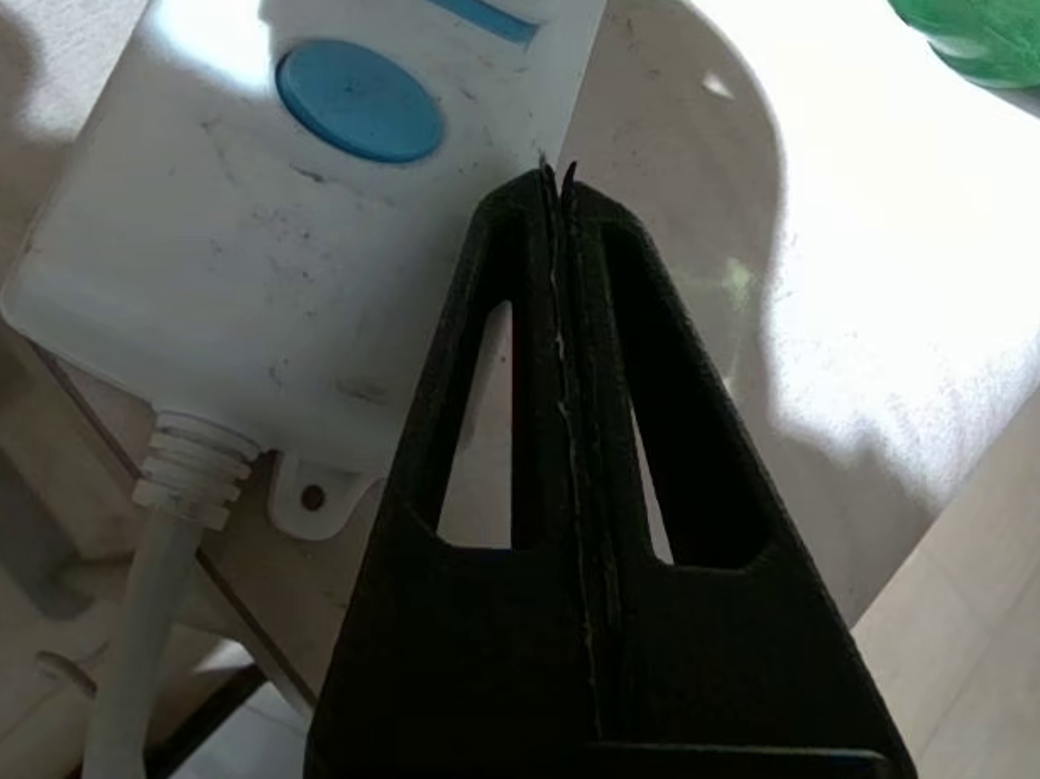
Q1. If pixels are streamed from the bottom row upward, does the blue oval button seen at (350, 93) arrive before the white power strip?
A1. No.

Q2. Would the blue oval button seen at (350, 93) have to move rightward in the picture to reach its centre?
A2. Yes.

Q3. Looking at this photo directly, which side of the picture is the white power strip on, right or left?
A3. Left.

